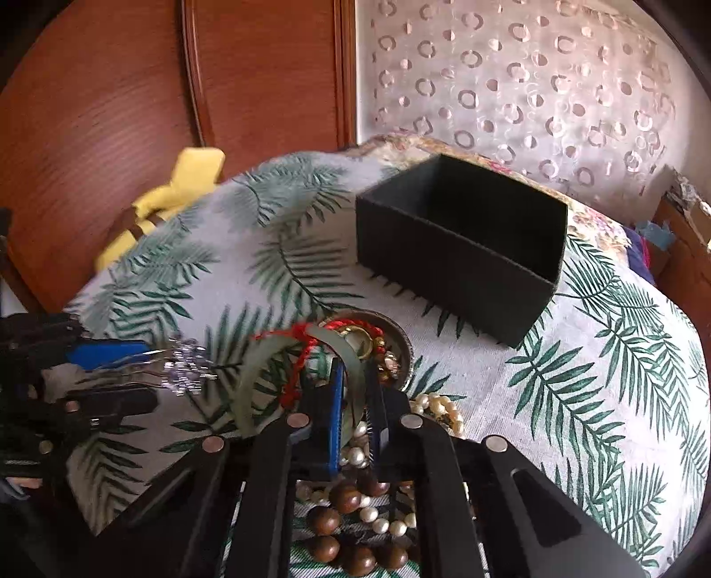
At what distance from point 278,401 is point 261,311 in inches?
2.58

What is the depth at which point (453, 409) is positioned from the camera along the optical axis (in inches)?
4.36

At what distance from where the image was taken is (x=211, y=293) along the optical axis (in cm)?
18.9

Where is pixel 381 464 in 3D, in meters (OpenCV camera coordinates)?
(0.007, 0.045, 0.065)

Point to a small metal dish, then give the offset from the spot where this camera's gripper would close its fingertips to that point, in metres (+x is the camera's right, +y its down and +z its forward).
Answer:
(395, 337), offset (0.022, -0.016, 0.020)

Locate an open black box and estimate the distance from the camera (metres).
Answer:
(449, 258), 0.141 metres

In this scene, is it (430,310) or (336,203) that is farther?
(336,203)

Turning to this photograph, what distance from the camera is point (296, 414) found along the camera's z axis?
80 millimetres

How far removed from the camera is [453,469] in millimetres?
56

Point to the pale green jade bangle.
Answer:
(257, 378)

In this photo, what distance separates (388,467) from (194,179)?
619mm

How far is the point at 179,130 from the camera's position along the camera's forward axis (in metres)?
0.58

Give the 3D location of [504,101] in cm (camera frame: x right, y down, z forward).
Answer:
(99.9, -131.7, 125.2)

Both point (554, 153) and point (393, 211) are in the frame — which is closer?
point (393, 211)

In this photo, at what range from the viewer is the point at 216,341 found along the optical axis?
16.0cm

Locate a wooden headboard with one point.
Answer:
(133, 89)

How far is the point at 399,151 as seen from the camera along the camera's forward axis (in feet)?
3.52

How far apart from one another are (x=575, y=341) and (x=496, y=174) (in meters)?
0.15

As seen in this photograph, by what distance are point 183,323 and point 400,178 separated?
0.622 feet

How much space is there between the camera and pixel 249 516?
0.04 metres
